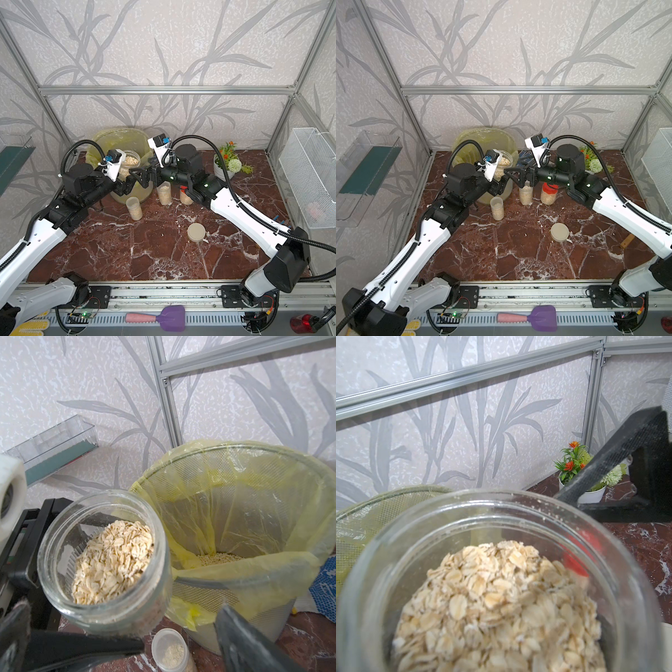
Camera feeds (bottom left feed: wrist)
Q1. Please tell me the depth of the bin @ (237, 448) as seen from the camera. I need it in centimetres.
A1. The bin @ (237, 448) lies at roughly 36.2 centimetres from the camera.

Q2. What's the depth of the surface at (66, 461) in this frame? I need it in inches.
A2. The surface at (66, 461) is at a depth of 17.1 inches.

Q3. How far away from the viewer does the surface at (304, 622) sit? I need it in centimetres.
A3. The surface at (304, 622) lies at roughly 41.6 centimetres from the camera.

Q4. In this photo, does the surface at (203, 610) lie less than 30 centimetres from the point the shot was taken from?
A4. yes

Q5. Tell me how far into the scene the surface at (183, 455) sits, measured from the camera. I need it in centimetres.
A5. The camera is separated from the surface at (183, 455) by 38.5 centimetres.

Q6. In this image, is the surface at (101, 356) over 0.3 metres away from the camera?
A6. yes

